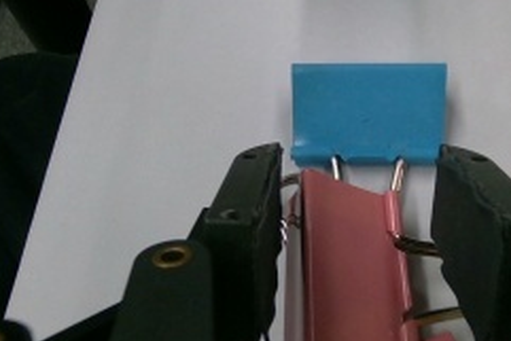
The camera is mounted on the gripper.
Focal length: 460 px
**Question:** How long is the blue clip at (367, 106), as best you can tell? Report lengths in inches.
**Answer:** It's 1.6 inches long.

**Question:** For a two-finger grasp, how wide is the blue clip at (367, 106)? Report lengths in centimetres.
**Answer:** Approximately 2.7 centimetres.

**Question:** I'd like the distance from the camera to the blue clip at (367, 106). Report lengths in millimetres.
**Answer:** Maybe 123 millimetres.

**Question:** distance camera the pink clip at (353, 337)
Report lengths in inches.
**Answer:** I'd estimate 3.5 inches.

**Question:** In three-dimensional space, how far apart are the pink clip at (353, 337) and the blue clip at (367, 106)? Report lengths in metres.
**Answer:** Around 0.059 metres, point to point.

